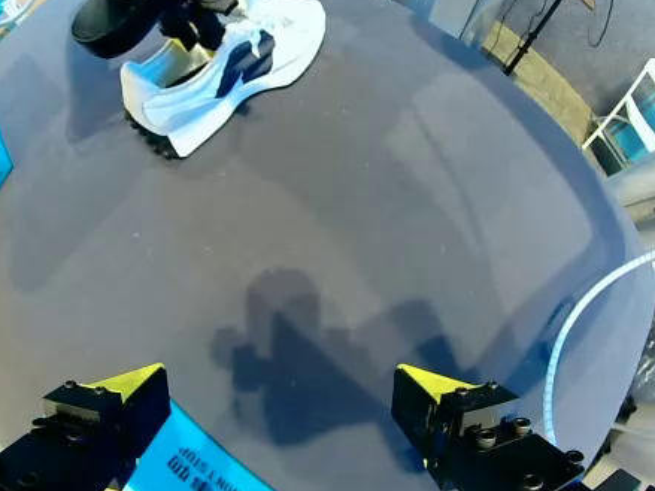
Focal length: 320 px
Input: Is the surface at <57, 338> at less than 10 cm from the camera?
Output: Nope.
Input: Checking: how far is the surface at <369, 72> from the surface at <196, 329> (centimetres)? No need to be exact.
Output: Around 37 cm.
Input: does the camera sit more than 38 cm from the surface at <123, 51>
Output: Nope.
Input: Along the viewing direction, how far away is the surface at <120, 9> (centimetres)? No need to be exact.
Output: Around 13 cm.
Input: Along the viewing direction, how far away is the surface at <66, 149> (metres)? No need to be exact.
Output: Around 0.31 m.
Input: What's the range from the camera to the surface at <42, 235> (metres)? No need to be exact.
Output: Around 0.28 m.
